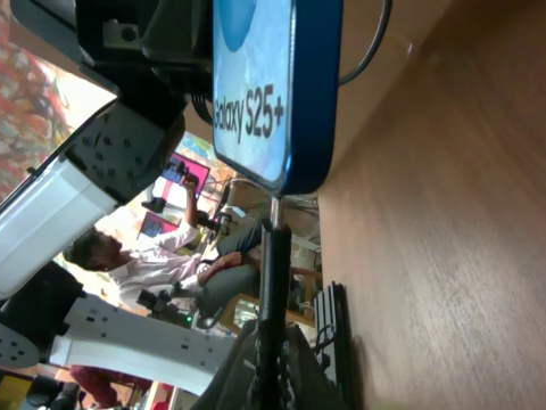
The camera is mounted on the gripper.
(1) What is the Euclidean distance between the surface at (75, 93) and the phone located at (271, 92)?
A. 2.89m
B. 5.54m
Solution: A.
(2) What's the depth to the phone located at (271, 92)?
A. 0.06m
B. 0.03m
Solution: A.
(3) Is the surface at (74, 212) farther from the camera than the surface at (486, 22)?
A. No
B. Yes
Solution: A.
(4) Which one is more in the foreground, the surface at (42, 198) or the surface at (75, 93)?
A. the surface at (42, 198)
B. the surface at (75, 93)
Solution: A.
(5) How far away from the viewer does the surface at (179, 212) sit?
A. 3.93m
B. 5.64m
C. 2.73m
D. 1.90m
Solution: C.
